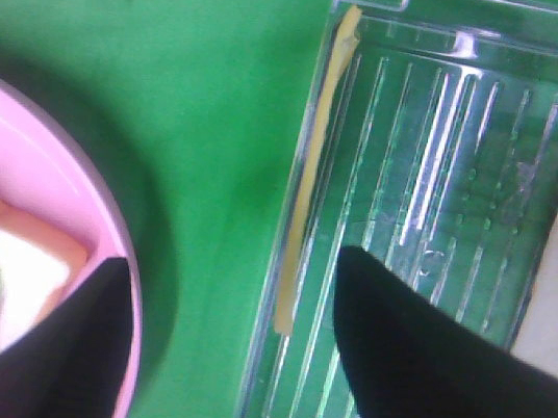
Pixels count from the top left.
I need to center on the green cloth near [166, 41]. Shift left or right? Left
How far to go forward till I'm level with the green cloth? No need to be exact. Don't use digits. Four inches
